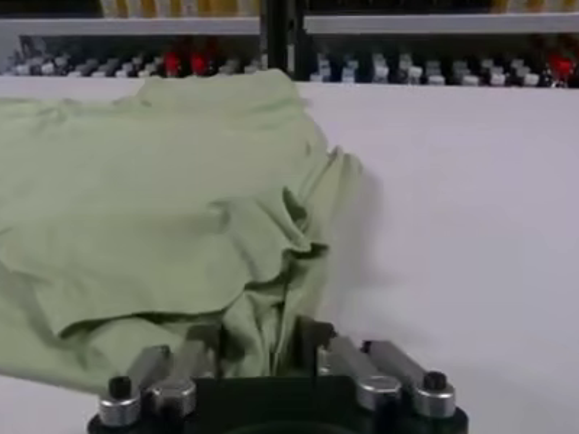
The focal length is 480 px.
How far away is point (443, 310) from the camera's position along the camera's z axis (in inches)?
10.18

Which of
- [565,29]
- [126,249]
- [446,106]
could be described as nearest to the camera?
[126,249]

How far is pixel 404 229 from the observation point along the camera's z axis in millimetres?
319

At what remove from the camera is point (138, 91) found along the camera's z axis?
1.739ft

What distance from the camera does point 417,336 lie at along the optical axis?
0.244 metres

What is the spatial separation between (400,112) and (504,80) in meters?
0.897

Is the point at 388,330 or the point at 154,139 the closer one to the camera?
the point at 388,330

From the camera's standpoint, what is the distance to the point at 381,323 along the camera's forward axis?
0.822 feet

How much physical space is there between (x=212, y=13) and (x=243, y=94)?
0.830 m

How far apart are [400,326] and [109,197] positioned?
0.736 feet

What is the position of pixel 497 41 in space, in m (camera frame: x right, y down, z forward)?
(0.569, -0.484, 1.385)

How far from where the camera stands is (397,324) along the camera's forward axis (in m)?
0.250

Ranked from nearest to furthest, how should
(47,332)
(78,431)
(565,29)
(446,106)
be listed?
(78,431) → (47,332) → (446,106) → (565,29)

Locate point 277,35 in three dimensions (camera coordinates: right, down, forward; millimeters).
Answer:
(-32, -423, 1132)

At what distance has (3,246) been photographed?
0.908 ft

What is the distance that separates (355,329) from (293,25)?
40.55 inches

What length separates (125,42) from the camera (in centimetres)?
148.8

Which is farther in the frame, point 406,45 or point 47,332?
point 406,45

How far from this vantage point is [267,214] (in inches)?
11.03

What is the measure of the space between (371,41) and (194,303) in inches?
50.87

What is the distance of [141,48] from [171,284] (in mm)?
1418

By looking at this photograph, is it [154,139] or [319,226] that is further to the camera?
[154,139]

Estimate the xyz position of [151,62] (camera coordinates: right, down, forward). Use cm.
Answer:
(-41.3, -45.7, 140.8)
